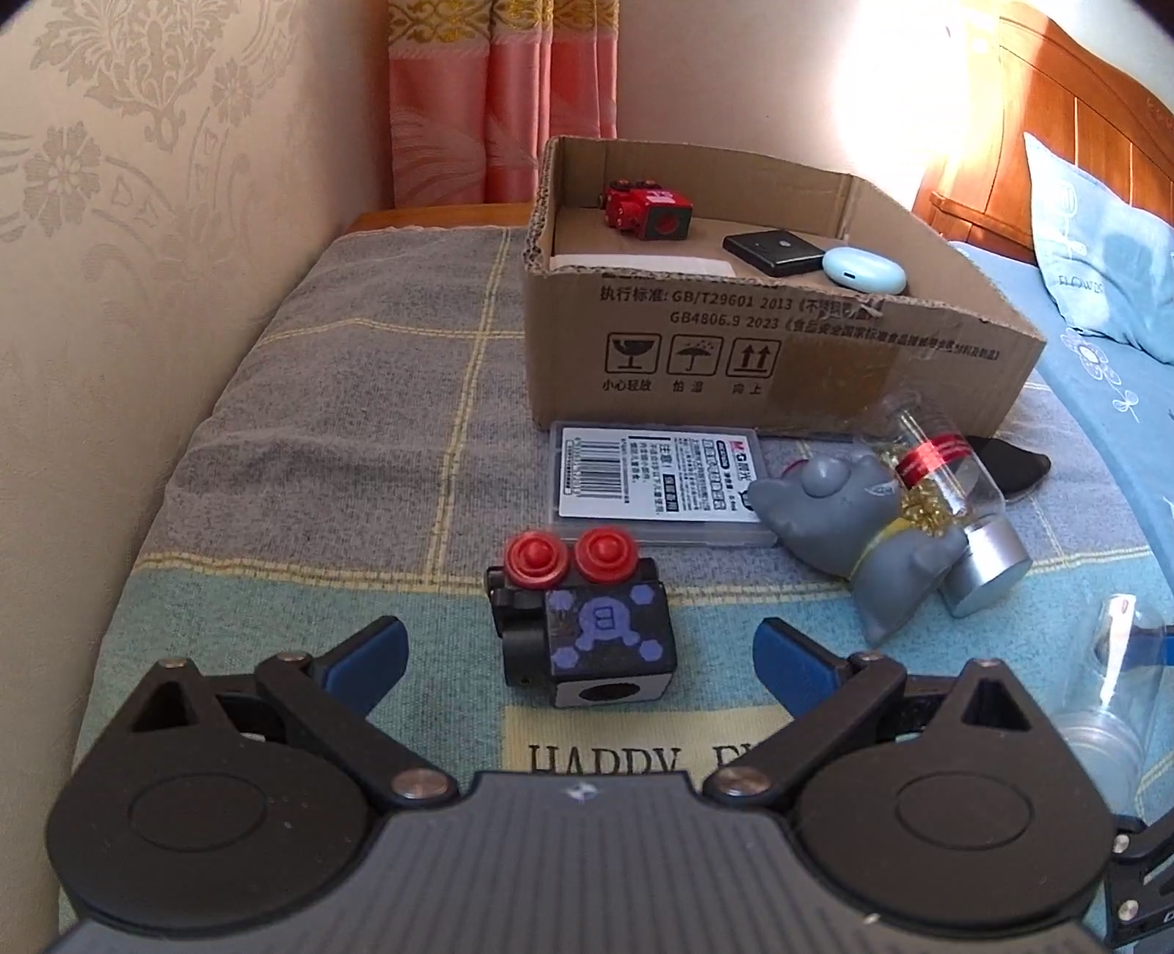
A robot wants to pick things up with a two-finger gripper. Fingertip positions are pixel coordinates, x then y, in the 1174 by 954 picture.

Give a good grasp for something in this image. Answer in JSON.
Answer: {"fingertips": [[453, 633], [690, 622]]}

